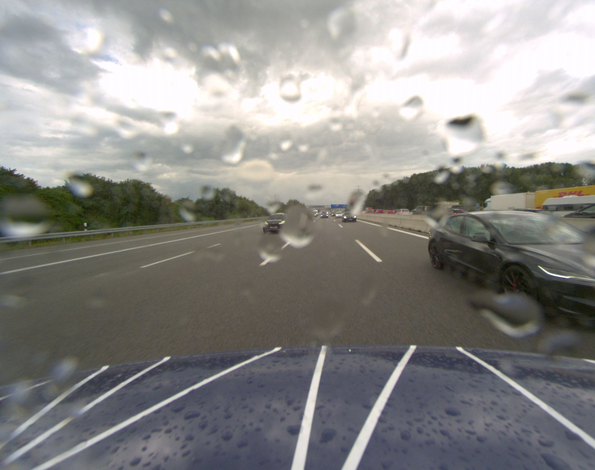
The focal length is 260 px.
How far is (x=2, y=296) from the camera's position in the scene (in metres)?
6.87

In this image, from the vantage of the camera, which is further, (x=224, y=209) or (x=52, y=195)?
(x=224, y=209)

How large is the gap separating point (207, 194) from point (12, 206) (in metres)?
44.7

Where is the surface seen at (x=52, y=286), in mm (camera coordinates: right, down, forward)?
(-6182, 1270, 7587)

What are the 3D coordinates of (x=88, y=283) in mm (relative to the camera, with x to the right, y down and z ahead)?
(-5363, 1233, 7595)

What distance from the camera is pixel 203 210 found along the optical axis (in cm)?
6978

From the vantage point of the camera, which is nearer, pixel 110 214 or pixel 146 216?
pixel 110 214

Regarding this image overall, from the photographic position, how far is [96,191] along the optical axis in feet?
124

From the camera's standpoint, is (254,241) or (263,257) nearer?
(263,257)

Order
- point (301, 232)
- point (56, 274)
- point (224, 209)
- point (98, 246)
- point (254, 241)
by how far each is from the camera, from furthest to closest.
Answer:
point (224, 209) → point (301, 232) → point (98, 246) → point (254, 241) → point (56, 274)

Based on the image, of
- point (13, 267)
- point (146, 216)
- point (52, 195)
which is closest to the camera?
point (13, 267)

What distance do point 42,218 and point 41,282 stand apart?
26189 mm

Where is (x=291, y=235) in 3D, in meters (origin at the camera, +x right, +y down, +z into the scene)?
(-0.28, -0.01, 19.29)

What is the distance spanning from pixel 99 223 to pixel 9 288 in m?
32.5

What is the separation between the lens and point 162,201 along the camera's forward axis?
43.7 metres

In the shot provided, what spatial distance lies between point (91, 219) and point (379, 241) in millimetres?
36080

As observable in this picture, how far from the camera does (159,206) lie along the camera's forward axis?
146 ft

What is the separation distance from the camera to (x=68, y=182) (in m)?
45.9

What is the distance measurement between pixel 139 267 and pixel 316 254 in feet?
19.7

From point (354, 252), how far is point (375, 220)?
80.2 ft

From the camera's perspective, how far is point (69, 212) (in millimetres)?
32337

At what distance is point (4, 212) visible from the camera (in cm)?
2521

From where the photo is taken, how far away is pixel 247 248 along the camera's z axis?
1310 cm
